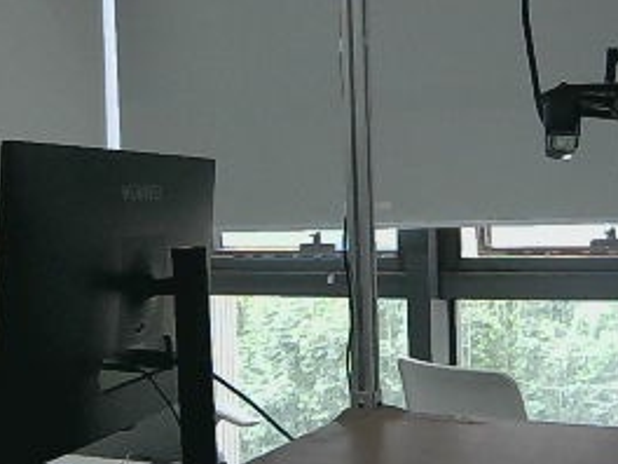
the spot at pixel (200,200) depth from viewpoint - 4.8 feet.
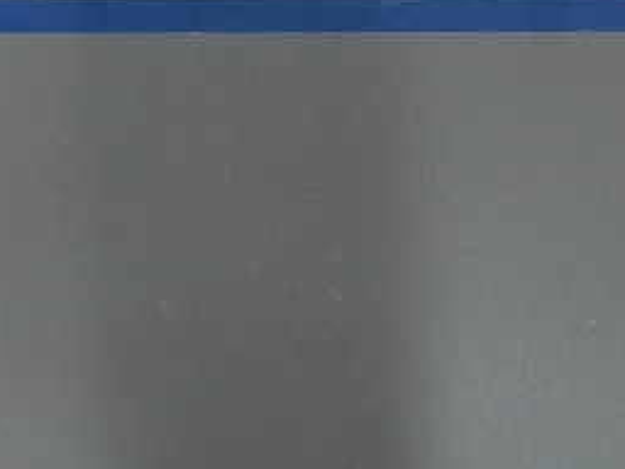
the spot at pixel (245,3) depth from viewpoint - 1.0 feet.
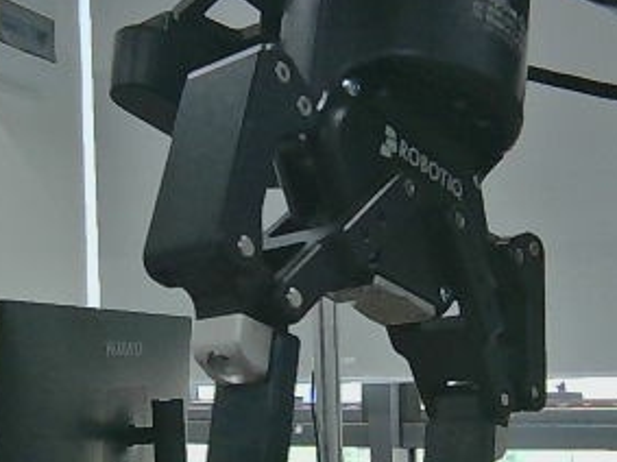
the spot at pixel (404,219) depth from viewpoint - 0.9 feet.
